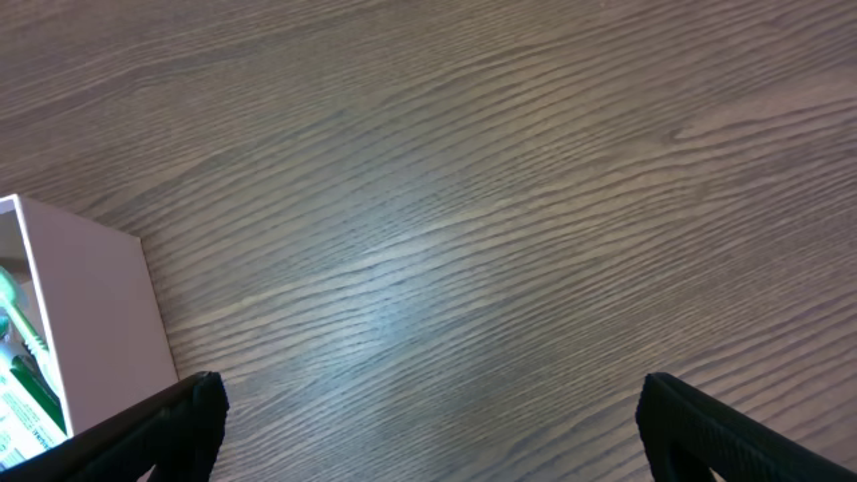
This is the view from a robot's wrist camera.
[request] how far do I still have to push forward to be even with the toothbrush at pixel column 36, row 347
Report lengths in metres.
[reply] Approximately 0.144 m.
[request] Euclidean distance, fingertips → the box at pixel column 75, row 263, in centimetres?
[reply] Approximately 25.6 cm.
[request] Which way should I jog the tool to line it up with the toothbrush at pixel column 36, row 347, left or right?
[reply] Left.
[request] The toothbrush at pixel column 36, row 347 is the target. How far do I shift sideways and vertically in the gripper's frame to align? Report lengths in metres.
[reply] 0.244 m to the left / 0.103 m down.
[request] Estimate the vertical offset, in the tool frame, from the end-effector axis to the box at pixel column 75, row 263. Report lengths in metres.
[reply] 0.045 m down.
